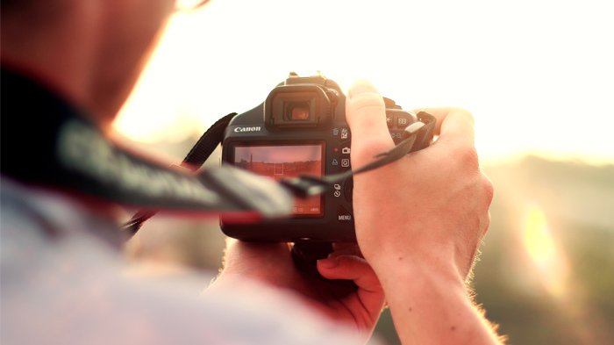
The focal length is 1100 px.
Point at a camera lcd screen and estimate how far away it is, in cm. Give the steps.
Position in the image: (285, 168)
Edge pixels: (237, 145), (321, 197)
Apparent size = √((321 − 237)² + (197 − 145)²) = 99 px
Real size ≈ 6.0 cm
Depth = focal length × real size ÷ apparent size = 1100 × 6.0 ÷ 99 = 66.7 cm
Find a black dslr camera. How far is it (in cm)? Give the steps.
Position in the image: (302, 150)
Edge pixels: (288, 240), (314, 76)
Apparent size = √((314 − 288)² + (240 − 76)²) = 166 px
Real size ≈ 10.1 cm
Depth = focal length × real size ÷ apparent size = 1100 × 10.1 ÷ 166 = 66.9 cm
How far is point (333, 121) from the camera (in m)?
0.680
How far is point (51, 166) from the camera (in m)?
0.349
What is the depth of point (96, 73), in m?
0.379
